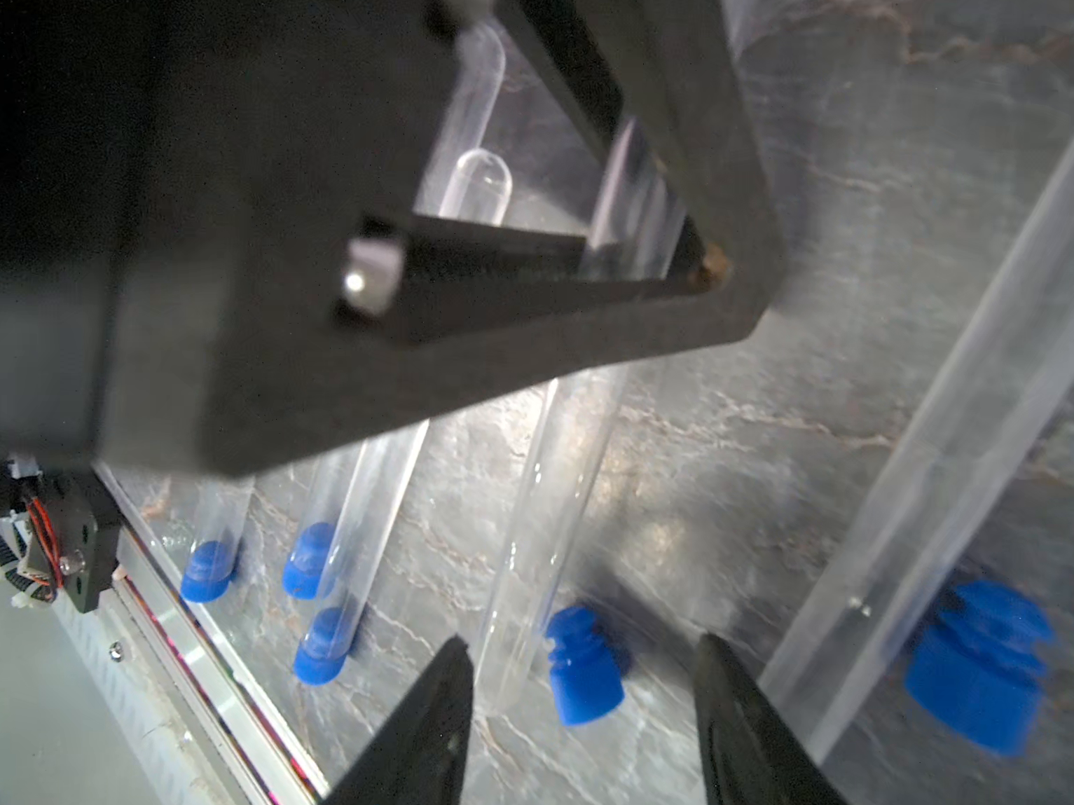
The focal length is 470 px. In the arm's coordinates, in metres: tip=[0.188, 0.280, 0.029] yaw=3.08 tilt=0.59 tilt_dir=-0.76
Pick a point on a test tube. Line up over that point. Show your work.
Test tube: pixel (223, 497)
Spot straight below the gripper: (619, 619)
Gap right in the image ≈ -0.170 m
Gap up in the image ≈ 0.005 m
Image right, in the arm's axes = (cos(yaw), sin(yaw)) = (cos(3.08), sin(3.08)) = (-0.998, 0.062)
Image up, in the arm's axes = (-sin(yaw), cos(yaw)) = (-0.062, -0.998)
Move = gap right * image right + gap up * image up = -0.170 * (-0.998, 0.062) + 0.005 * (-0.062, -0.998) = (0.169, -0.016) m
New position = tip + move = (0.188, 0.280) + (0.169, -0.016) = (0.357, 0.264) m
Length of the move = sqrt(0.169^2 + (-0.016)^2) = 0.170 m
Lined up before moving (within 0.02 m)? 0.170 >= 0.02, so no
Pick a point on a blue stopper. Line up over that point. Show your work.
Blue stopper: pixel (975, 672)
Spot straight below the gripper: (619, 619)
Gap right in the image ≈ 0.063 m
Gap up in the image ≈ 0.014 m, after correcting for the viewing angle (in raw pixels, the point is below the landing spot)
Image right, in the arm's axes = (cos(yaw), sin(yaw)) = (cos(3.08), sin(3.08)) = (-0.998, 0.062)
Image up, in the arm's axes = (-sin(yaw), cos(yaw)) = (-0.062, -0.998)
Move = gap right * image right + gap up * image up = 0.063 * (-0.998, 0.062) + 0.014 * (-0.062, -0.998) = (-0.064, -0.010) m
New position = tip + move = (0.188, 0.280) + (-0.064, -0.010) = (0.124, 0.270) m
Length of the move = sqrt((-0.064)^2 + (-0.010)^2) = 0.065 m
Lined up before moving (within 0.02 m)? 0.065 >= 0.02, so no
